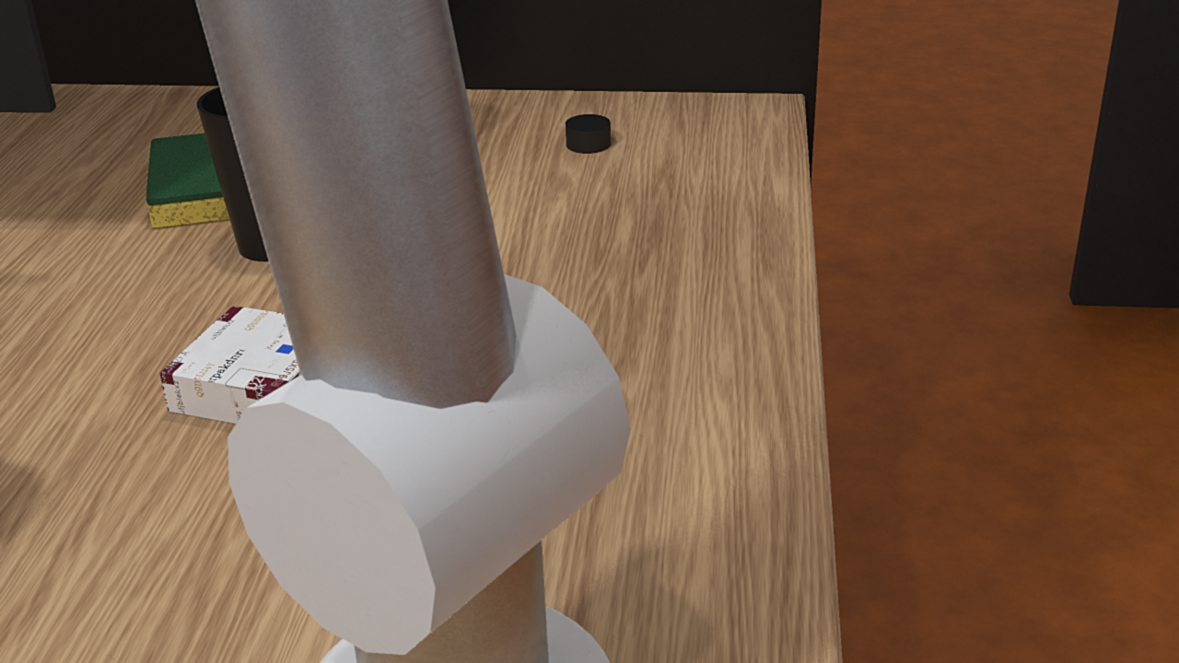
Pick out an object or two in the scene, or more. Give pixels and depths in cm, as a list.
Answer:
- box [231,366]: 80.6 cm
- cap [588,133]: 110.9 cm

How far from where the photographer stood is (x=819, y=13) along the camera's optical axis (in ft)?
3.861

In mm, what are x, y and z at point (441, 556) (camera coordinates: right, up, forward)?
(-47, -72, 450)

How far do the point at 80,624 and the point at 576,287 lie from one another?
0.391 metres

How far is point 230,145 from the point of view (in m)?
0.922

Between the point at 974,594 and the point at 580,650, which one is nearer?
the point at 580,650

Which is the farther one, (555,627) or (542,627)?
(555,627)

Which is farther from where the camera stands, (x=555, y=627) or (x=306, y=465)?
(x=555, y=627)

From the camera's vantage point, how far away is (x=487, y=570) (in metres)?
0.476

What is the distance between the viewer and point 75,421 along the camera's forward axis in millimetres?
812

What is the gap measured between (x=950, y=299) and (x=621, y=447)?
2.036 m

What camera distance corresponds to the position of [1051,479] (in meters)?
2.013

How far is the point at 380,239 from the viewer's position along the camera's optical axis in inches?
17.20

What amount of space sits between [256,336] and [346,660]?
295 mm

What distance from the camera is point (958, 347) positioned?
2324mm

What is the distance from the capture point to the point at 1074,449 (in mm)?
2072

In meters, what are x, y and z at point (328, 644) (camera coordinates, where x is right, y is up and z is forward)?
(-0.120, -0.144, 0.649)

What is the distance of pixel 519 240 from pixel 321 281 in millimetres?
550
